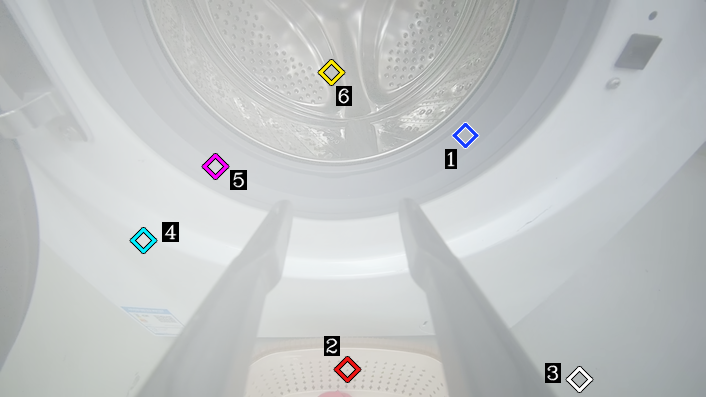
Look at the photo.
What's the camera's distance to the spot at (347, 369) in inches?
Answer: ~14.5 inches
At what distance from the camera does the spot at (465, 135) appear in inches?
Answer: ~9.4 inches
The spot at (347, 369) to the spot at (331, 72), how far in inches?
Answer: ~20.5 inches
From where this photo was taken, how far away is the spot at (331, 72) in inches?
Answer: ~21.6 inches
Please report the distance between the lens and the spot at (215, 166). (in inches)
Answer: ~9.0 inches
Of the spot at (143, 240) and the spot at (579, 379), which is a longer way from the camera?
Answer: the spot at (579, 379)
